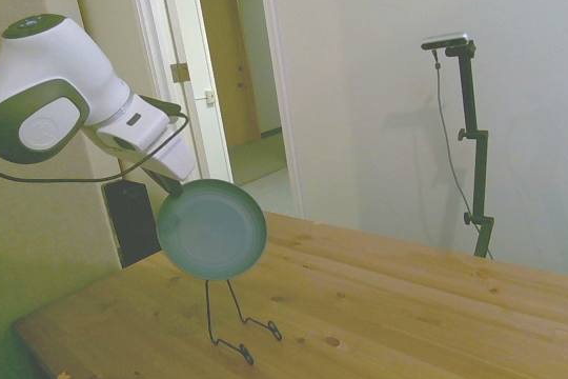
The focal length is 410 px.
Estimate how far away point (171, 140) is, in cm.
58.2
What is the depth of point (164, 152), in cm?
57.4
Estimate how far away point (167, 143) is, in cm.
57.8
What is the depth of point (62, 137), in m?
0.492
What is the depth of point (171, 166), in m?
0.586
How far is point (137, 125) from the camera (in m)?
0.558
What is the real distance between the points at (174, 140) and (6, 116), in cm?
19.4
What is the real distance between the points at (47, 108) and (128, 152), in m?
0.170
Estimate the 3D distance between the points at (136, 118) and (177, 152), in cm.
7.0
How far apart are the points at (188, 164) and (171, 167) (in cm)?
2.9
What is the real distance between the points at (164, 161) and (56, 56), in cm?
18.0
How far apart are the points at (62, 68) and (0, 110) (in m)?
0.080
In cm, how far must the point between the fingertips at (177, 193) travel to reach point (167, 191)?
2.2
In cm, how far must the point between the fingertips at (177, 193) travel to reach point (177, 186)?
2.5
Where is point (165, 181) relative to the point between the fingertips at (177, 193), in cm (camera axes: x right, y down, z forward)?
-0.2, -2.3, -5.2
